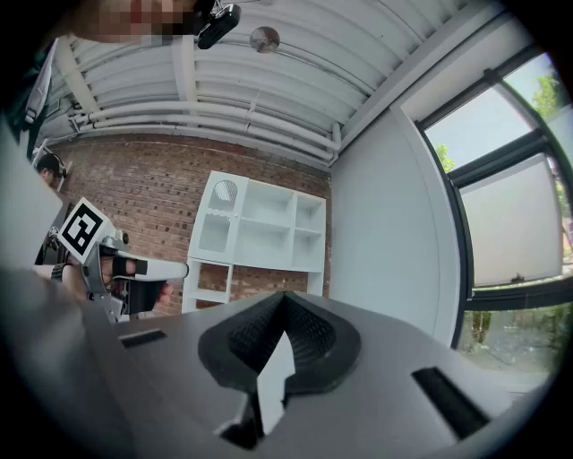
**Find the depth of pixel [348, 112].
[1] 0.666 m
[2] 3.657 m
[3] 1.174 m
[4] 2.072 m**
3

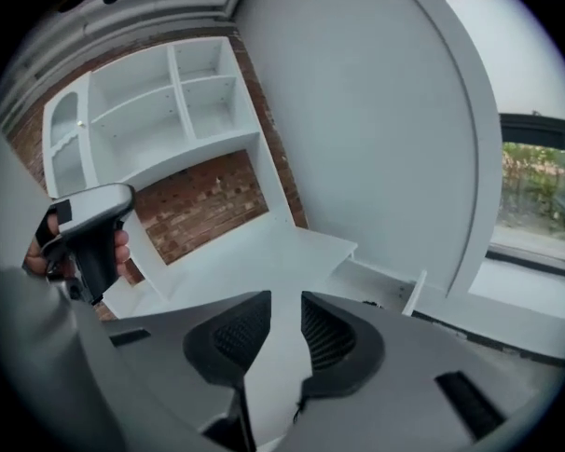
**Find the depth of pixel [214, 105].
[1] 0.608 m
[2] 0.333 m**
1

